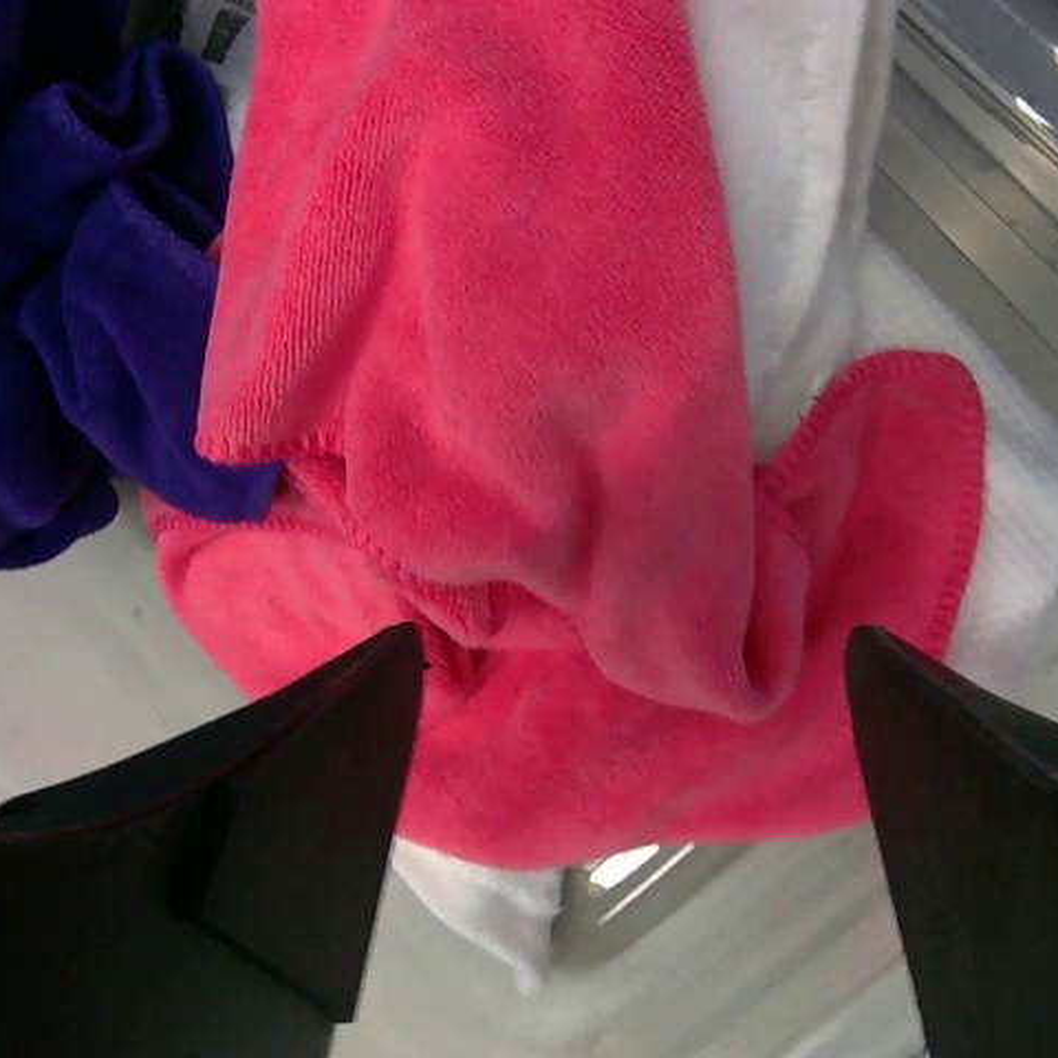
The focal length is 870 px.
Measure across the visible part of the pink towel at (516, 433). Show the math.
Actual size ≈ 17.5 cm
Edge pixels: (201, 433), (981, 433)
Size in pixels = 981 − 201 = 780 px
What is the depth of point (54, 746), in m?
0.327
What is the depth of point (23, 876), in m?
0.053
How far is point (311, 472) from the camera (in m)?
0.197
